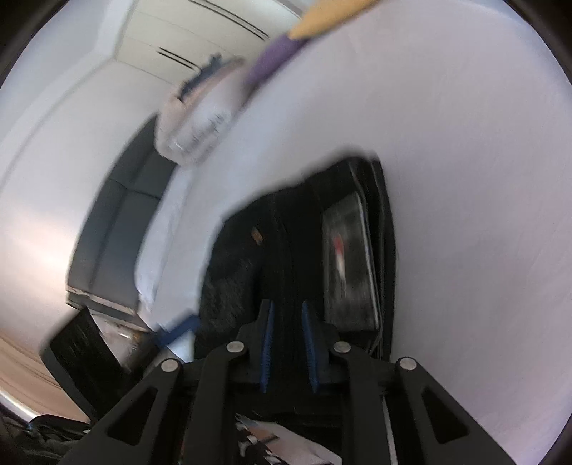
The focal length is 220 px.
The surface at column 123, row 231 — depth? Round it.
1.33 m
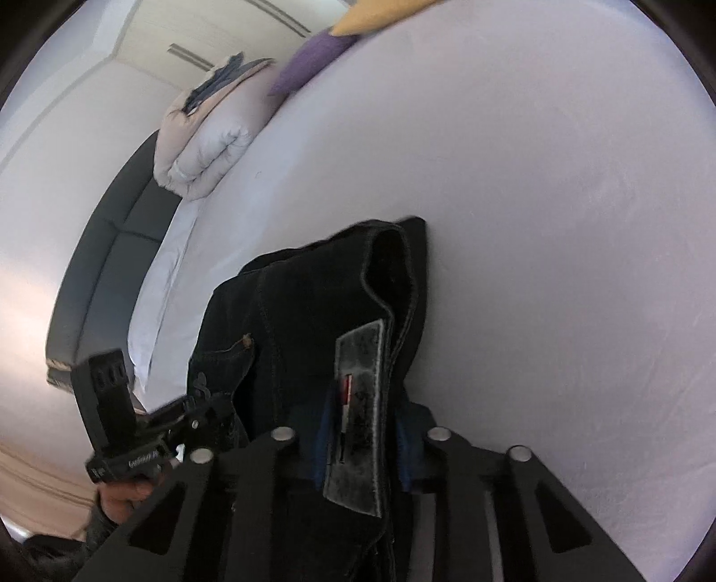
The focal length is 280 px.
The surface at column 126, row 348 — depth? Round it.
1.11 m
